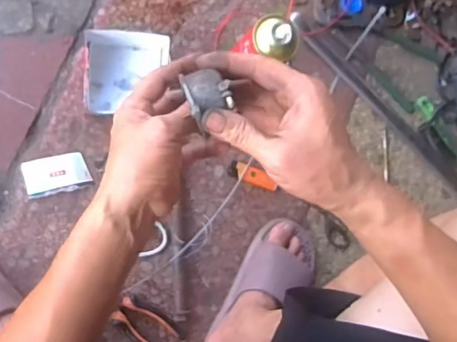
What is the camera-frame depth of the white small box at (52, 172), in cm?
75.2
